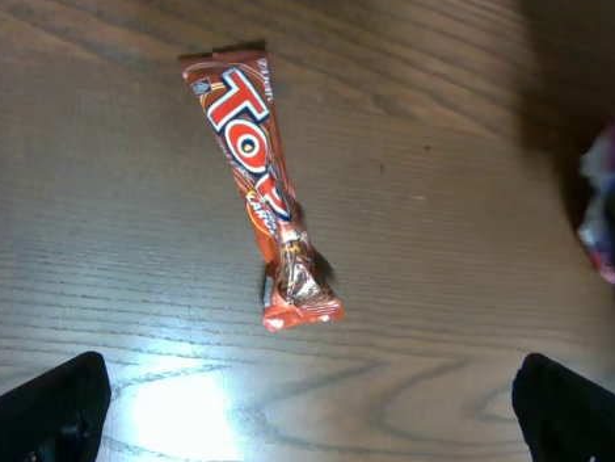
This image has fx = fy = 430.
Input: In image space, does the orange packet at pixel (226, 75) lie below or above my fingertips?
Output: above
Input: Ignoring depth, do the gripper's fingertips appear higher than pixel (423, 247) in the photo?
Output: no
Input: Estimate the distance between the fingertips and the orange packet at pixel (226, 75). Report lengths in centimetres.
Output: 18.7
